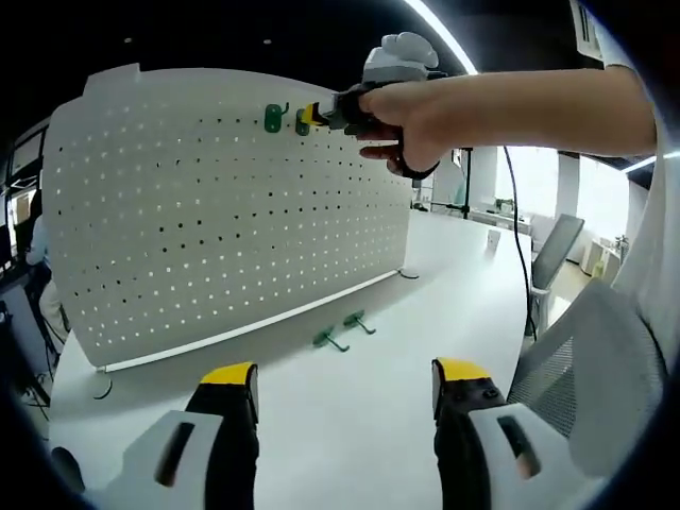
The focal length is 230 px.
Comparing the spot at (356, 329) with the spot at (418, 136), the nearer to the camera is the spot at (418, 136).
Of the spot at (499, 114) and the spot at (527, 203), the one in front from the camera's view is the spot at (499, 114).
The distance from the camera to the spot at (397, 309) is 41.1 cm.
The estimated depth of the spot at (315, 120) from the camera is 24.4 cm.
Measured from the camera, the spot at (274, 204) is 30.4 cm away.
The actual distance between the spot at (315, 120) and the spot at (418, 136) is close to 15.8 cm.
